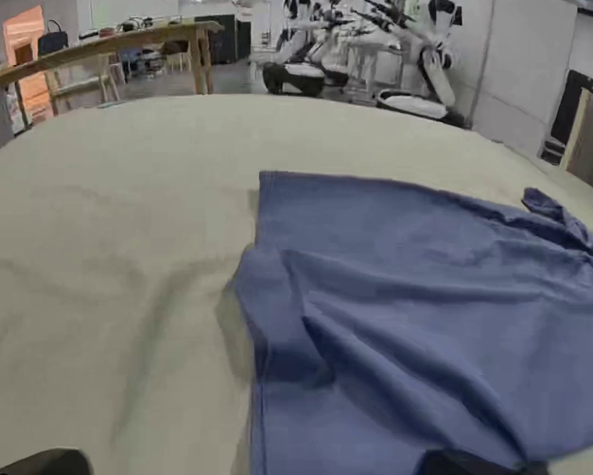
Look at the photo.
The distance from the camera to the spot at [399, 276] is 221 mm.
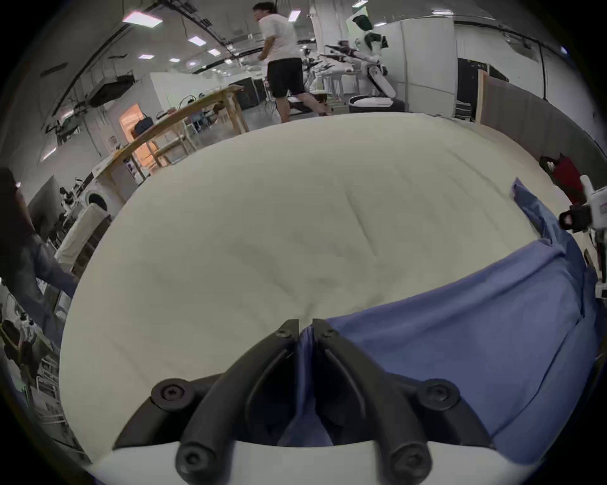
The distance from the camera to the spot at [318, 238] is 212 mm.
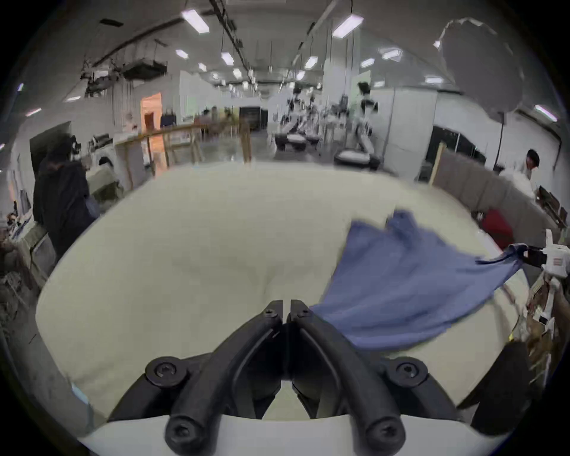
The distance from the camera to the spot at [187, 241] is 370 mm.
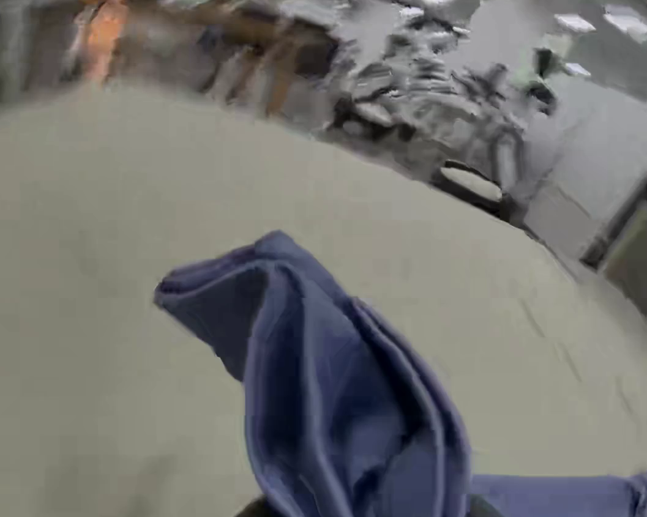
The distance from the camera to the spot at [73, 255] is 315 mm.
